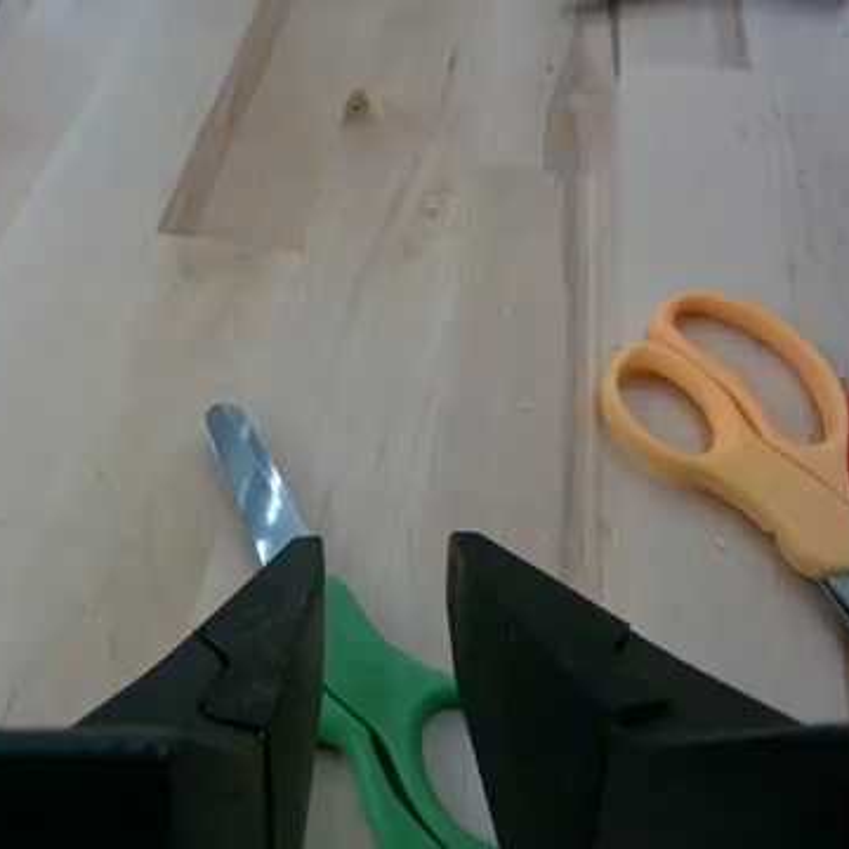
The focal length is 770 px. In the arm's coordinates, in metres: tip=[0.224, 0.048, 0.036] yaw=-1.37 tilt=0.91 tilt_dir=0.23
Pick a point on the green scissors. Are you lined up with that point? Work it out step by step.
Green scissors: at (385, 696)
Spot straight below the gripper: (376, 661)
Gap right in the image ≈ 0.001 m
Gap up in the image ≈ -0.007 m
Image right, in the arm's axes = (cos(yaw), sin(yaw)) = (cos(-1.37), sin(-1.37)) = (0.199, -0.980)
Image up, in the arm's axes = (-sin(yaw), cos(yaw)) = (0.980, 0.199)
Move = gap right × image right + gap up × image up = 0.001 × (0.199, -0.980) + (-0.007) × (0.980, 0.199) = (-0.007, -0.002) m
Target = tip + move = (0.224, 0.048) + (-0.007, -0.002) = (0.217, 0.046) m
Length of the move = √((-0.007)² + (-0.002)²) = 0.007 m
Lined up (within 0.02 m)? 0.007 < 0.02, so yes
